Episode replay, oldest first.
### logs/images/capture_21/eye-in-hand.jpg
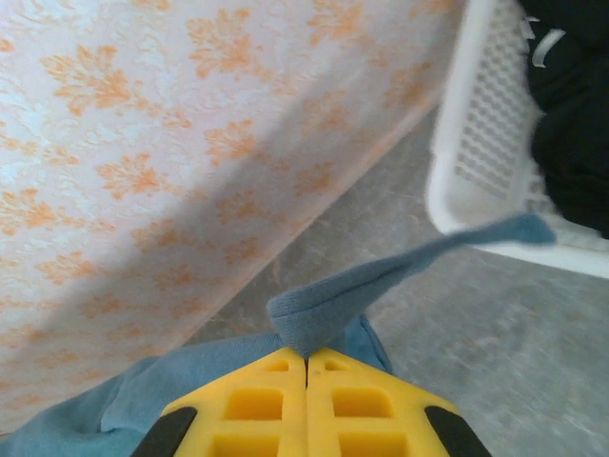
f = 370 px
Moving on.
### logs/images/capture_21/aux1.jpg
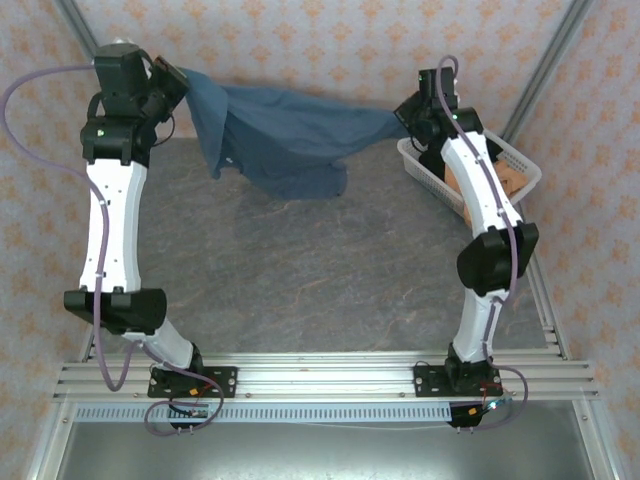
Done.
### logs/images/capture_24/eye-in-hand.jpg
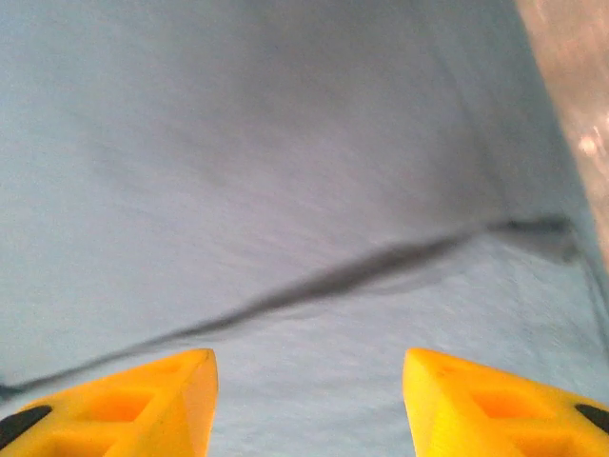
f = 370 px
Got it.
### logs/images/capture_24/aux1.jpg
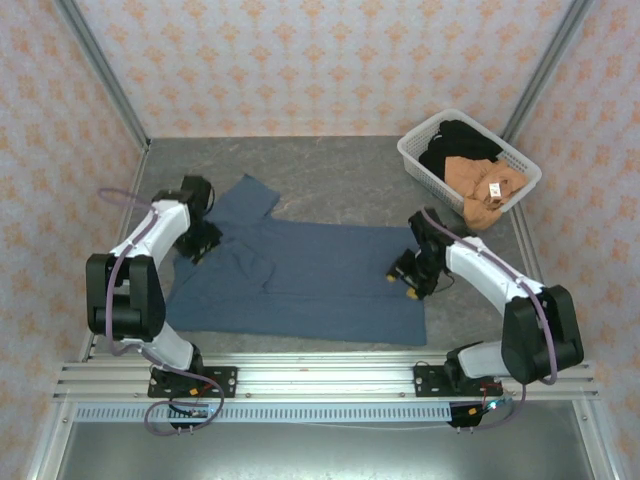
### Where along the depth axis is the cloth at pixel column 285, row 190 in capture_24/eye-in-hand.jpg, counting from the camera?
130 mm.

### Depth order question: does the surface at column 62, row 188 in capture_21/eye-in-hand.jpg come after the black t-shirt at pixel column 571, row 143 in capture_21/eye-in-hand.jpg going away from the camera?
Yes.

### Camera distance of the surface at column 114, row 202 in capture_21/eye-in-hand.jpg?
345 mm.

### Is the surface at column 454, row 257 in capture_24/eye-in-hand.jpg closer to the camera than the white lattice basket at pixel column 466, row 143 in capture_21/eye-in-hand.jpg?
Yes.

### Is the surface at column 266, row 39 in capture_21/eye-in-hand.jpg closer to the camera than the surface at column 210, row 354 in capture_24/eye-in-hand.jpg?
No.

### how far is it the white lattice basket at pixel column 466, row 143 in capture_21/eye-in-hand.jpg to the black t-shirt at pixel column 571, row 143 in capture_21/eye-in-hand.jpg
72 mm.

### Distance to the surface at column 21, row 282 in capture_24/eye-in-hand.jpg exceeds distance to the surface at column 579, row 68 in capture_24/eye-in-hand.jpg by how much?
124 mm.

